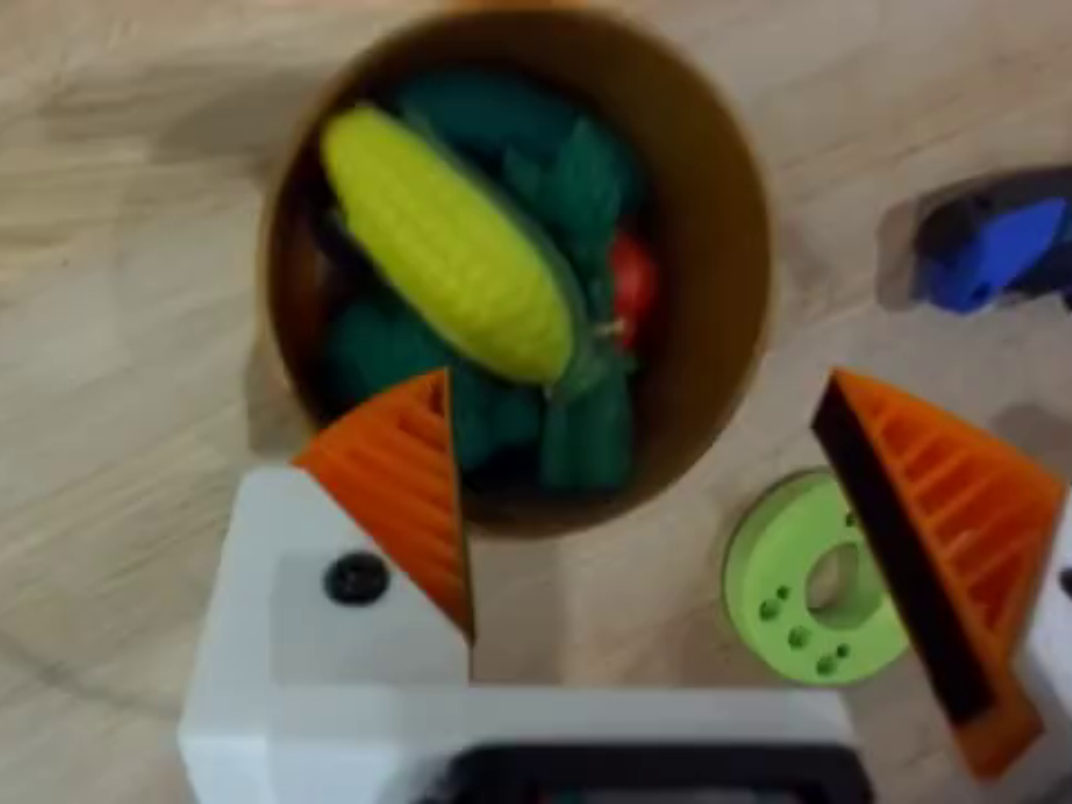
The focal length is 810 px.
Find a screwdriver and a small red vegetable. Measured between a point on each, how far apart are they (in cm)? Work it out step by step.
Screwdriver: pixel (1048, 235), depth ~ 31.2 cm
Small red vegetable: pixel (630, 282), depth ~ 28.6 cm
Offset across the image ~ 16.8 cm
Depth offset = 31.2 - 28.6 = 2.6 cm
Total distance = sqrt(offset across the image**2 + depth offset**2) = sqrt(16.8**2 + 2.6**2) = 17.0 cm
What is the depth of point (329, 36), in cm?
30.1
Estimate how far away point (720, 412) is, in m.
0.257
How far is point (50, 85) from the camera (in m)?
0.287
